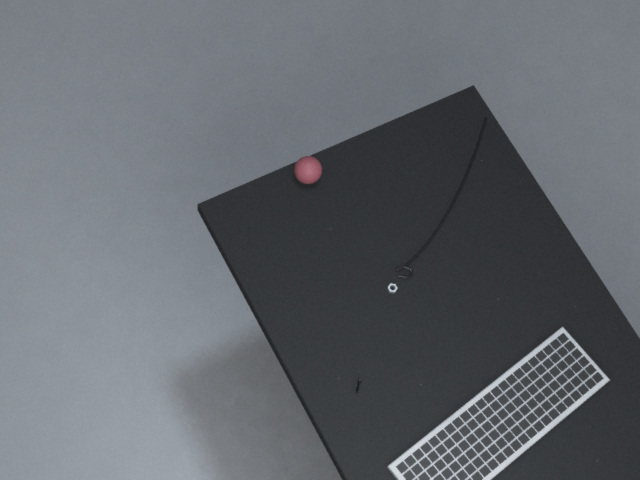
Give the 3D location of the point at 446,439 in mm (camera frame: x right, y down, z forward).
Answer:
(225, 356, 2058)

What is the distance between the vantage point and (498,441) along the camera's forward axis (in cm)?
206.3

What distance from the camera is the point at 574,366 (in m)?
2.14

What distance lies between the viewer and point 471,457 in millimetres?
2047

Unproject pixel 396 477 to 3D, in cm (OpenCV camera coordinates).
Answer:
(13.4, 41.7, 202.7)

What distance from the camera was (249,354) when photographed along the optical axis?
2.95m

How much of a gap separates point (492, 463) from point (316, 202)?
594mm

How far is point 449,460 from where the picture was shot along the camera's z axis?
204.0cm

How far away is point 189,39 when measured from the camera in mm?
3309

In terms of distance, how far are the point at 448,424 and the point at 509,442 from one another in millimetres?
113

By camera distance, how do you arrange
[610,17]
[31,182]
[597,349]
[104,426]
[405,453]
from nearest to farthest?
1. [405,453]
2. [597,349]
3. [104,426]
4. [31,182]
5. [610,17]

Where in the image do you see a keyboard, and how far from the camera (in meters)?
[506,415], 2.084 meters

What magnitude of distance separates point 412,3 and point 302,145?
1.950ft

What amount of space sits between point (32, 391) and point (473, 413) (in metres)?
1.26

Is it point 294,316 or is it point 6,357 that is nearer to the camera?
point 294,316

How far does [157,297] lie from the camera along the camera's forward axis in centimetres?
298.6

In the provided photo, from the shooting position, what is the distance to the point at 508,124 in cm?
330.5

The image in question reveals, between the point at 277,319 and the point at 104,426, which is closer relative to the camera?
the point at 277,319
